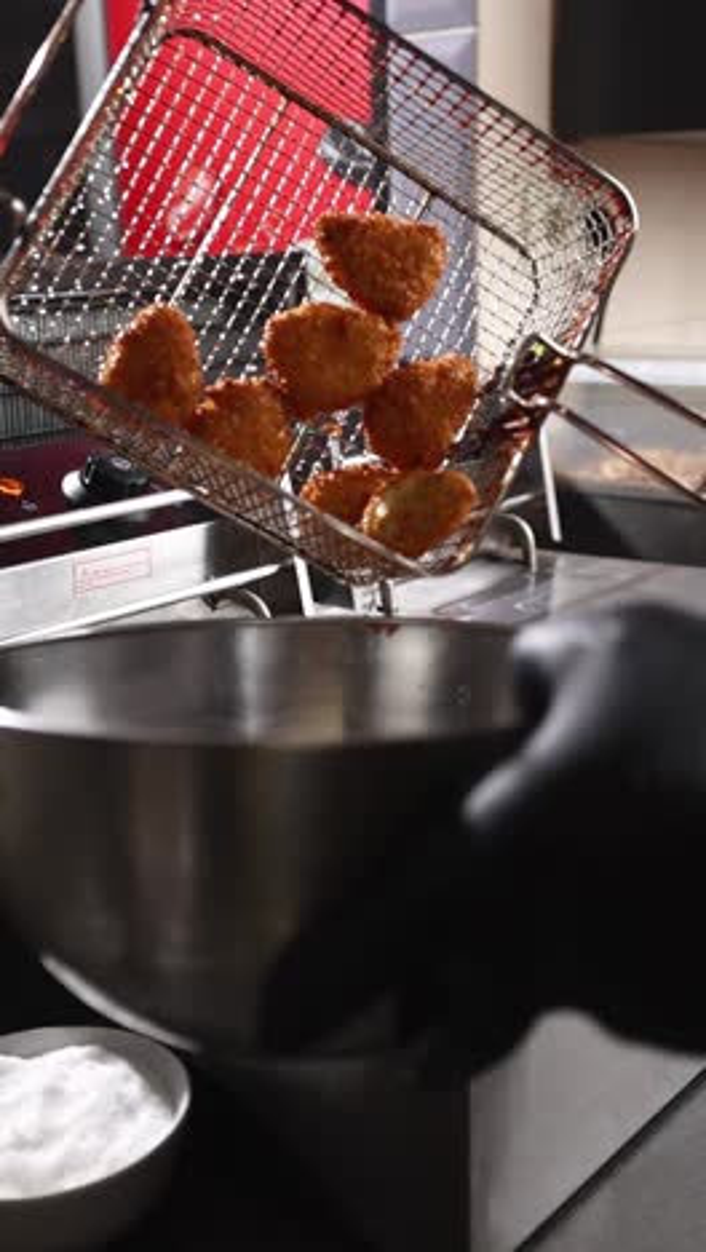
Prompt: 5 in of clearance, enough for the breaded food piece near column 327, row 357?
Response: yes

